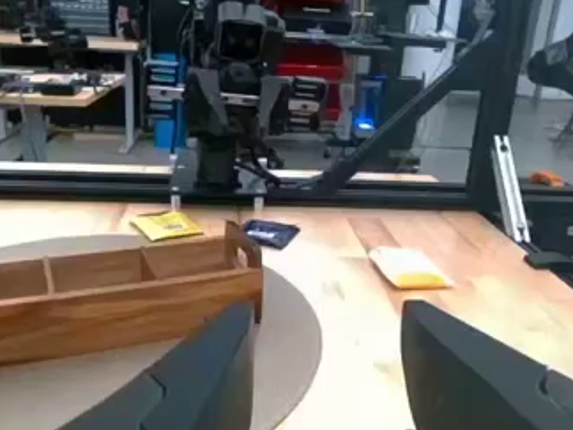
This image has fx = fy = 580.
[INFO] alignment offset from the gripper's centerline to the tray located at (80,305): 15 centimeters to the left; 13 centimeters down
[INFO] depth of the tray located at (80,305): 40 centimeters
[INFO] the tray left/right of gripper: left
